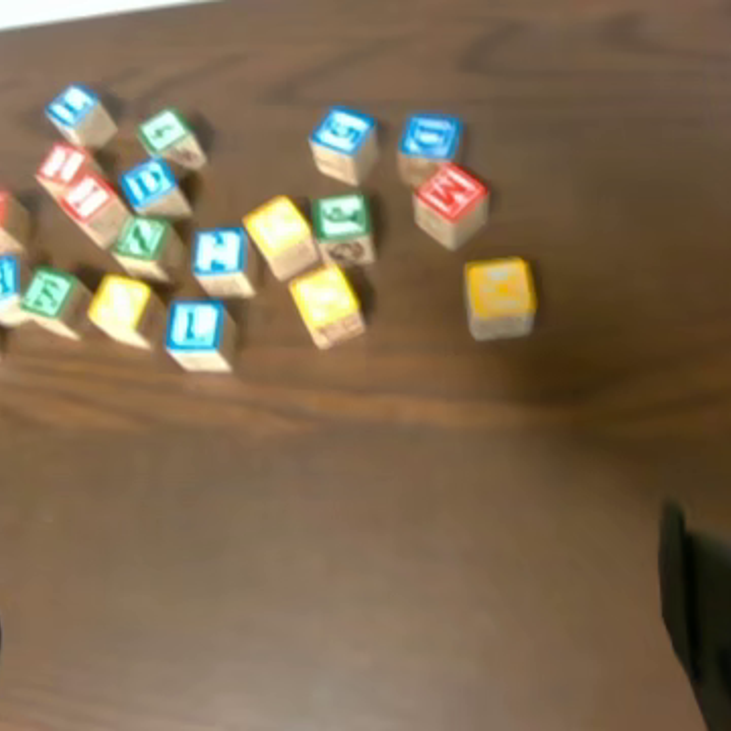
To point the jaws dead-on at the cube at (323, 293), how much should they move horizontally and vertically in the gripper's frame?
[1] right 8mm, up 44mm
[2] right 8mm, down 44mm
2
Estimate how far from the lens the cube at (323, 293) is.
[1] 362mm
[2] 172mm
1
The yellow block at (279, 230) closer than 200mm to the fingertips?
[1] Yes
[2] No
2
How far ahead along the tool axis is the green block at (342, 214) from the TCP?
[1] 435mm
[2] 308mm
2
